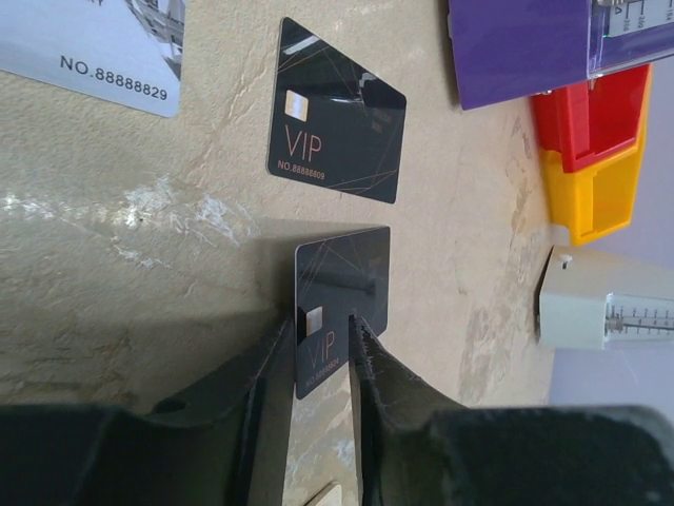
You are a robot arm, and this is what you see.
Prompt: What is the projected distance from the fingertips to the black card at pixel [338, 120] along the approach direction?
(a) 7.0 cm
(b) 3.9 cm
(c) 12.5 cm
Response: a

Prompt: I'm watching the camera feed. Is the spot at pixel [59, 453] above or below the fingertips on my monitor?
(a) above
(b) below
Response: b

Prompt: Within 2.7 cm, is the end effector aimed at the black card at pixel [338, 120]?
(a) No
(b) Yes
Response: a

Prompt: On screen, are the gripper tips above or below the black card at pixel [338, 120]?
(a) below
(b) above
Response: a

